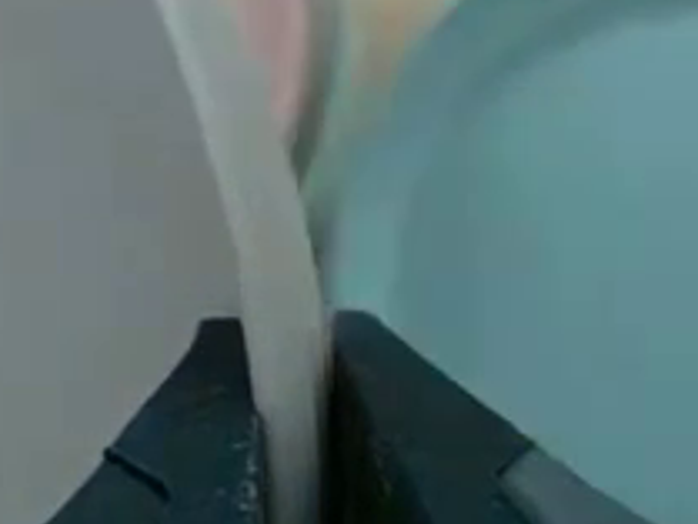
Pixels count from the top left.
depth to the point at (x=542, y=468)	0.077 m
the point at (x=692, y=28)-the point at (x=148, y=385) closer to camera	The point at (x=148, y=385)
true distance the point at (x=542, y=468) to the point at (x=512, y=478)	0.003 m
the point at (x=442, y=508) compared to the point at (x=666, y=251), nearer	The point at (x=442, y=508)
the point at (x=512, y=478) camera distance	0.075 m
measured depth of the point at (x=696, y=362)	0.265 m
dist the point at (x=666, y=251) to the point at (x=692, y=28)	0.059 m
